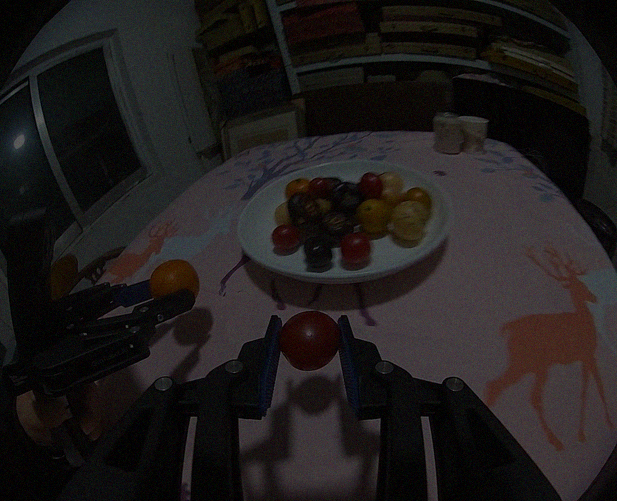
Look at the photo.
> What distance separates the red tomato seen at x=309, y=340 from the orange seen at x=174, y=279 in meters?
About 0.130 m.
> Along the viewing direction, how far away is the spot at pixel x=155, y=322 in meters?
About 0.138 m.
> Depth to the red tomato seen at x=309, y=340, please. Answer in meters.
About 0.103 m.
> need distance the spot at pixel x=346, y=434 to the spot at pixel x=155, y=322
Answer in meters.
About 0.152 m.
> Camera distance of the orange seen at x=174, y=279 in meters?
About 0.170 m.
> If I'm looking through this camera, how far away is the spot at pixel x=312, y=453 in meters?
About 0.120 m.
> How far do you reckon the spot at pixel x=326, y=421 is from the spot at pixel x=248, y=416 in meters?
About 0.099 m.
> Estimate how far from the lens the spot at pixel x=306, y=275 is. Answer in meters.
About 0.189 m.
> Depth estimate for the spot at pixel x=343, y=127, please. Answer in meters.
About 1.219 m.
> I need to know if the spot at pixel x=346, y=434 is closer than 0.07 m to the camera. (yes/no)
No.
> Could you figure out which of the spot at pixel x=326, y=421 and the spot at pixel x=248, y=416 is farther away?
The spot at pixel x=326, y=421.
